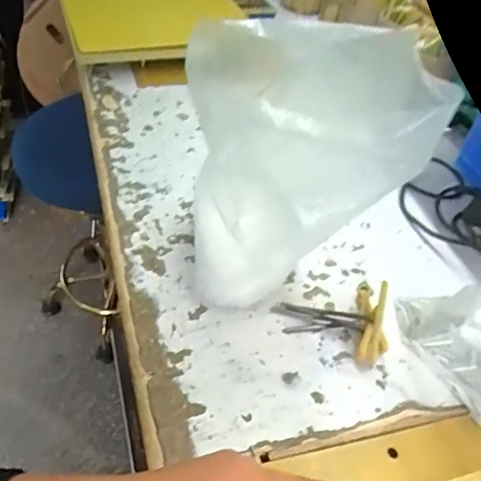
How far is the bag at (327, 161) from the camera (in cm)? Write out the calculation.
Endpoints: (245, 20), (245, 306)
Real size ~ 24.9 cm
Apparent size = 306 - 20 = 286 px
Focal length ~ 490 px
Depth = focal length * real size / apparent size = 490 * 24.9 / 286 = 42.7 cm
